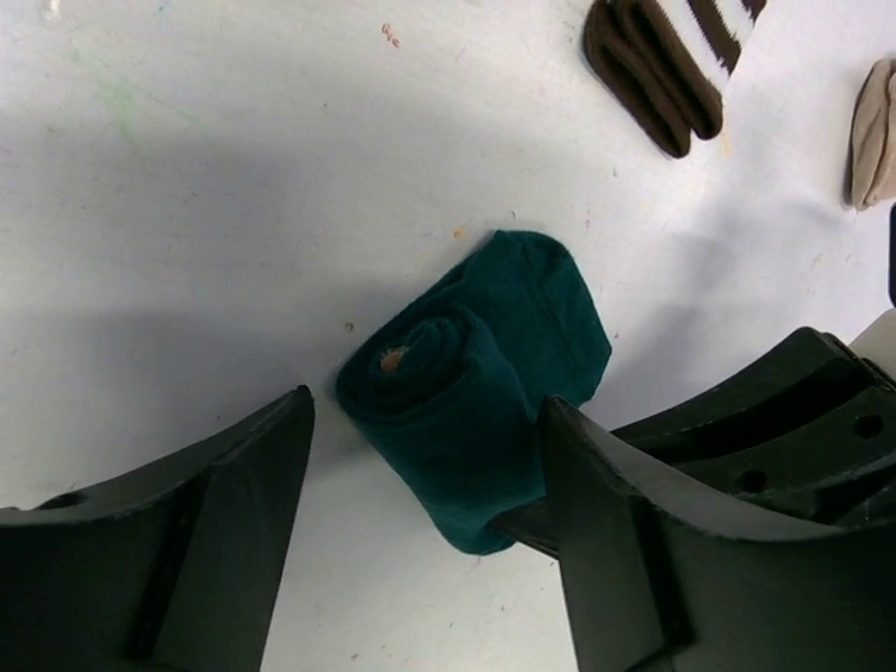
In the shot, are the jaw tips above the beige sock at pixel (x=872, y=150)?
no
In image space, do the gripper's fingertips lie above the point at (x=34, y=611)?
yes
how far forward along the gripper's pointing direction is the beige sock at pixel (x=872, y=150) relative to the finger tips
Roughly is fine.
around 18 cm
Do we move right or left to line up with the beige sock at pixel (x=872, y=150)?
right
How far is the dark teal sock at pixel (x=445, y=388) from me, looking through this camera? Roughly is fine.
around 15 cm
